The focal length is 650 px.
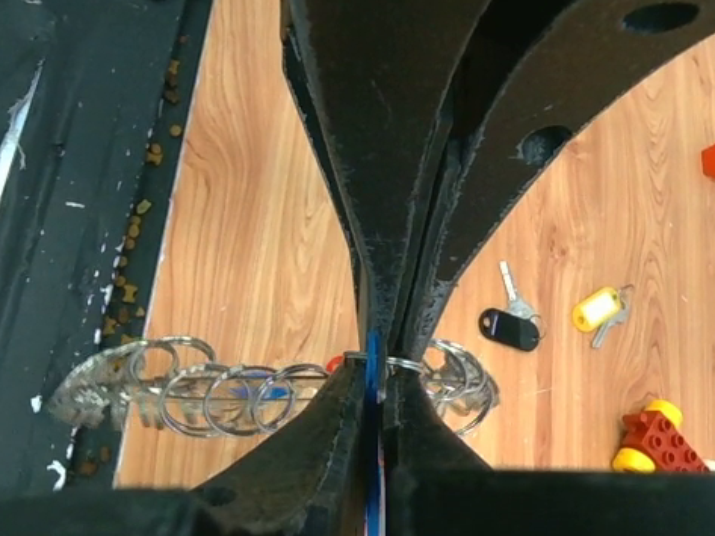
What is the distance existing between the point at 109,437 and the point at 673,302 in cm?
42.7

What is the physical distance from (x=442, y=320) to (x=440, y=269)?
30.6cm

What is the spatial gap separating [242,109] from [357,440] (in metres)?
0.340

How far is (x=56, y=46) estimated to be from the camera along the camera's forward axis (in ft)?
1.213

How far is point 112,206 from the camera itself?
14.32 inches

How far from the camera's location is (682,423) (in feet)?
1.584

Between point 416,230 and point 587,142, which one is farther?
point 587,142

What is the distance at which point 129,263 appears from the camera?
0.362 m

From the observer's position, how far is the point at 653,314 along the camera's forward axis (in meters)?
0.500

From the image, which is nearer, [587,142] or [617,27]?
[617,27]

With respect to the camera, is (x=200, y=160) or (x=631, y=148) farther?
(x=631, y=148)

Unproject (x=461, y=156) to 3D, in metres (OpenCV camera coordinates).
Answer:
(0.016, -0.017, 0.099)

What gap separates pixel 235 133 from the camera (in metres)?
0.401

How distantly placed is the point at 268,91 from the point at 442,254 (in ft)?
1.065

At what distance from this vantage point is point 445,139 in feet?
0.317

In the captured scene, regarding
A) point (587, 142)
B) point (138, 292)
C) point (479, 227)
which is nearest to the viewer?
point (479, 227)

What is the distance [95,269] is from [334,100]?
30.3 centimetres

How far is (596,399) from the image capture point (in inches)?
17.97

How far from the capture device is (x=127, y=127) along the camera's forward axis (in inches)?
14.85

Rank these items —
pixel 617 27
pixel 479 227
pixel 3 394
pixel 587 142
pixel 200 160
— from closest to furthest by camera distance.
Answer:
pixel 617 27 → pixel 479 227 → pixel 3 394 → pixel 200 160 → pixel 587 142

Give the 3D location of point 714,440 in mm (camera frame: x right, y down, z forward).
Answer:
(286, 138, 492)

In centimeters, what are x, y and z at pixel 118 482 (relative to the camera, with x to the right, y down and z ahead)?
(-11.9, 10.8, 33.0)

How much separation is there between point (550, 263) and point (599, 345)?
0.071 meters
